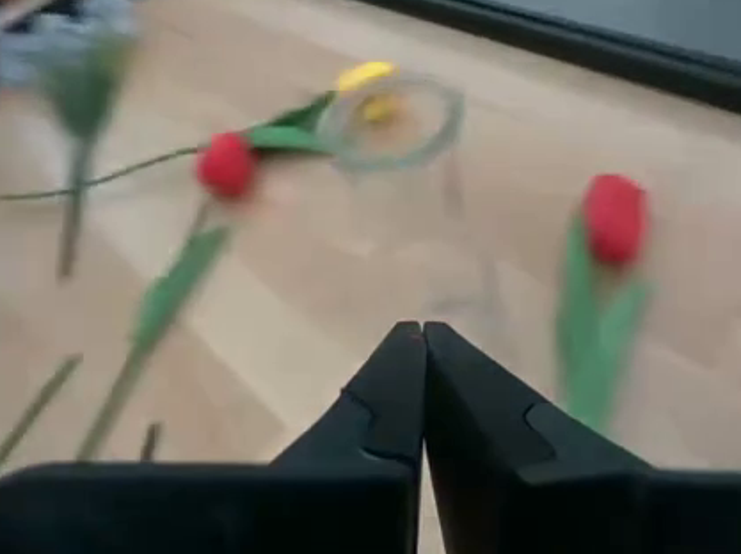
Operator question: is the green stem seen at column 57, row 380 to the gripper's left in this view?
yes
Is the red tulip seen at column 610, row 206 left or right of the gripper, and by how much?
right 0.105m
how far ahead along the gripper direction is the red tulip seen at column 610, row 206
0.169m
How much does the wrist need to advance for the fingertips to be even with the green stem seen at column 57, row 380?
0.182m
